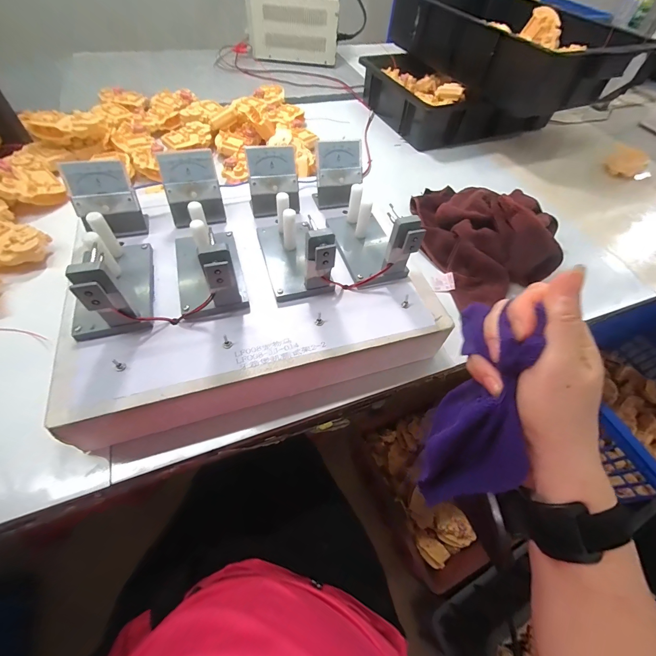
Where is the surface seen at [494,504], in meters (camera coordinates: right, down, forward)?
(0.132, 0.139, 0.246)

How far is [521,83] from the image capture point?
630 mm

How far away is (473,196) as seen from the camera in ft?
1.68

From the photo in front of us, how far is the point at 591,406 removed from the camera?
200mm

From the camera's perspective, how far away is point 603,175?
0.72 m

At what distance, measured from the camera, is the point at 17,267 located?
41.2 cm

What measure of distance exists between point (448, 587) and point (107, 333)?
0.85 m

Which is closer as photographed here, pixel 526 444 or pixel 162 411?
pixel 526 444

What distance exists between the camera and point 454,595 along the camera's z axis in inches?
26.92

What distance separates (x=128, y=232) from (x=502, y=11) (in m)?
1.11

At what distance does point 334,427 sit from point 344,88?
0.92m

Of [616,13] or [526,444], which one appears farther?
[616,13]

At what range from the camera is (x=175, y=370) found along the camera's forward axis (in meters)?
0.29

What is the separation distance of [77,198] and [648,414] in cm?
163.3

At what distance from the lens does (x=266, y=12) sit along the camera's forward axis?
33.18 inches

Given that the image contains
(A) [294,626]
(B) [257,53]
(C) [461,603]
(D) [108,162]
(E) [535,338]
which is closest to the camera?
(E) [535,338]

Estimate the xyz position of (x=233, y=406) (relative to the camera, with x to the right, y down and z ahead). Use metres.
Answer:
(-0.100, 0.082, 0.330)

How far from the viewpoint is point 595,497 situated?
19.8 centimetres

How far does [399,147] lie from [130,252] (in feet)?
2.03

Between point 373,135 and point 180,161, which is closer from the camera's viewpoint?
point 180,161

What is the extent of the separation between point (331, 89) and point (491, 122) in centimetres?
42.2

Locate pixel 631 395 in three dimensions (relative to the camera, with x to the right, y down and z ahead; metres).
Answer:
(1.077, 0.240, 1.109)

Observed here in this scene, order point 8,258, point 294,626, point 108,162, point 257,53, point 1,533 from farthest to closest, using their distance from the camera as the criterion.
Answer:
point 257,53
point 8,258
point 108,162
point 1,533
point 294,626
